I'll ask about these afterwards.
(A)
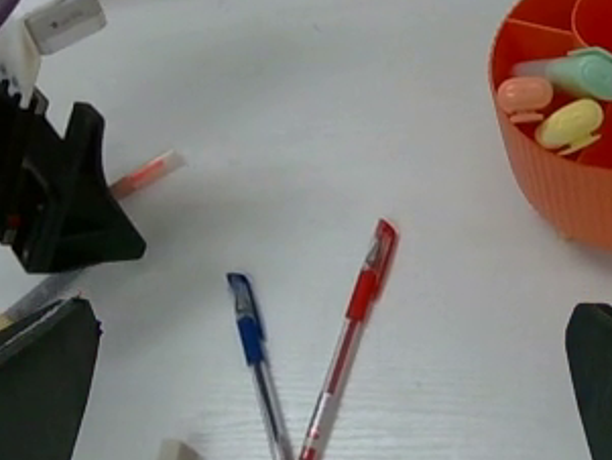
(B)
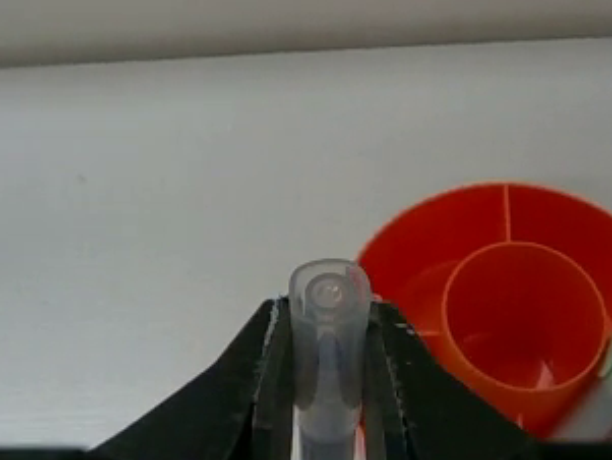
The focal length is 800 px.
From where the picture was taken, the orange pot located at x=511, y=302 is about 35 centimeters away.
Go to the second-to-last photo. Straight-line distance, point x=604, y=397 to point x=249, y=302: 36 centimeters.
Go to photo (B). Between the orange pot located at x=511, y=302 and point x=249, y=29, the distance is 27 centimeters.
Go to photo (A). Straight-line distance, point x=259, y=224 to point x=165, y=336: 9 centimeters.
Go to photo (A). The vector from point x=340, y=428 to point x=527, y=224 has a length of 15 centimeters.
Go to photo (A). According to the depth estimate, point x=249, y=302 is 48 centimeters from the camera.
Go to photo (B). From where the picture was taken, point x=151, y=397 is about 42 centimeters away.
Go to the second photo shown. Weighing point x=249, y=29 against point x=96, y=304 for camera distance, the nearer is point x=96, y=304.
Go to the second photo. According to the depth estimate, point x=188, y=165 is 49 centimeters from the camera.
